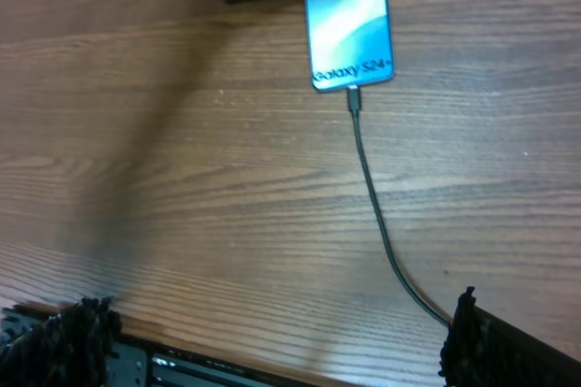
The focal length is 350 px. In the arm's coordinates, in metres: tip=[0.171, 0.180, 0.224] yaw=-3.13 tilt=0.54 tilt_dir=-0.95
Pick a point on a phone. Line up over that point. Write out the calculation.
Phone: at (349, 25)
Spot straight below the gripper: (368, 234)
Error right in the image ≈ -0.018 m
Error up in the image ≈ 0.192 m
Image right, in the arm's axes = (cos(yaw), sin(yaw)) = (cos(-3.13), sin(-3.13)) = (-1.000, -0.012)
Image up, in the arm's axes = (-sin(yaw), cos(yaw)) = (0.012, -1.000)
Move = error right × image right + error up × image up = -0.018 × (-1.000, -0.012) + 0.192 × (0.012, -1.000) = (0.020, -0.192) m
Goal = tip + move = (0.171, 0.180) + (0.020, -0.192) = (0.191, -0.012) m
Length of the move = √(0.020² + (-0.192)²) = 0.193 m
Lined up before moving (within 0.02 m)? 0.193 ≥ 0.02, so no
